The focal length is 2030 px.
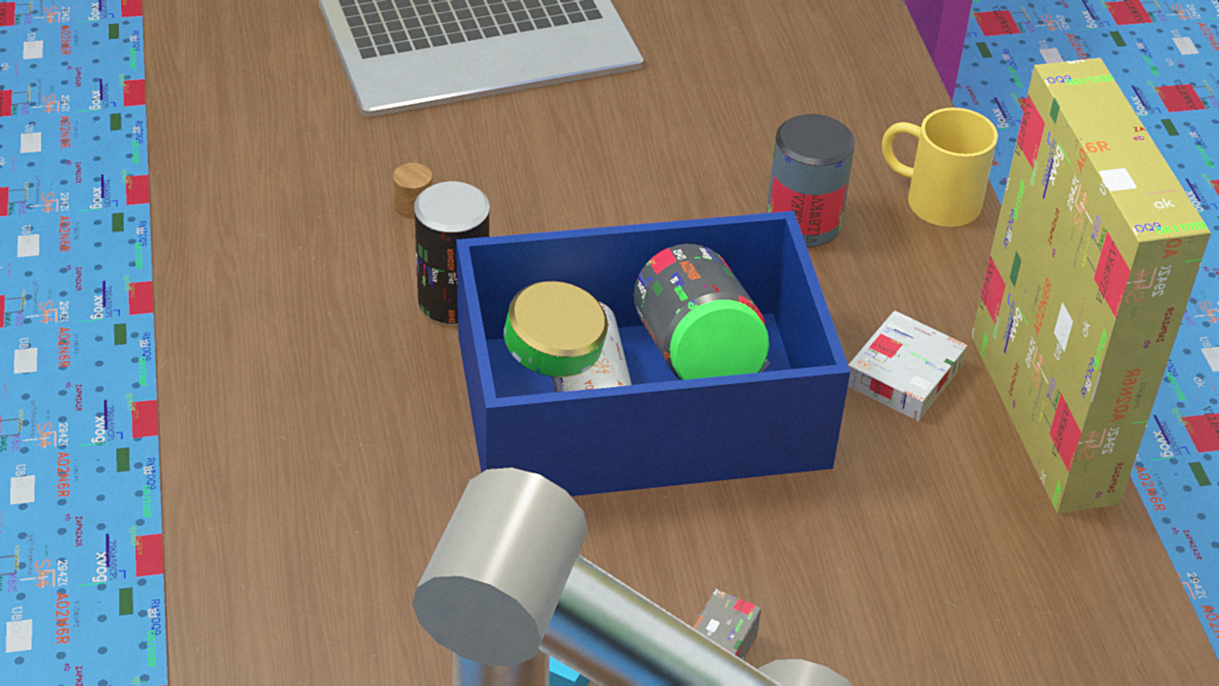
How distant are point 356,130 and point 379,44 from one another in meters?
0.127

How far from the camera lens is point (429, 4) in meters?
2.176

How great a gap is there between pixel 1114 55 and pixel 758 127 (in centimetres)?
167.1

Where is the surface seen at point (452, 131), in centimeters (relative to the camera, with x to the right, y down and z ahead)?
(-15.8, -21.3, 204.8)

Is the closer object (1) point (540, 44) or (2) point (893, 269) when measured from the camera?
(2) point (893, 269)

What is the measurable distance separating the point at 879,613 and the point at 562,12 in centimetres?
82.6

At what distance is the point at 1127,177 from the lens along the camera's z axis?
5.090 feet

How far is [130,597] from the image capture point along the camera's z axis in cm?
263.9

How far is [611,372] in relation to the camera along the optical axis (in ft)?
5.667

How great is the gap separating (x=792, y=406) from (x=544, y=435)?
0.208 meters

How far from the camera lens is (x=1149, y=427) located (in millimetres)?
2924

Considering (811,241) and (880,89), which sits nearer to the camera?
(811,241)

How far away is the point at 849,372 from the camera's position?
1663 mm

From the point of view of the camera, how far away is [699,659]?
1252 millimetres

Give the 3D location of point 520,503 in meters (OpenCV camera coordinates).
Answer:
(-0.051, 0.092, 1.165)

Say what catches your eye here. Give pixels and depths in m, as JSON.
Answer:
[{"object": "can", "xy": [555, 329], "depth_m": 1.699}]

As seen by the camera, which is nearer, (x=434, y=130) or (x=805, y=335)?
(x=805, y=335)

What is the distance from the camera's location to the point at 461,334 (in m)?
1.803
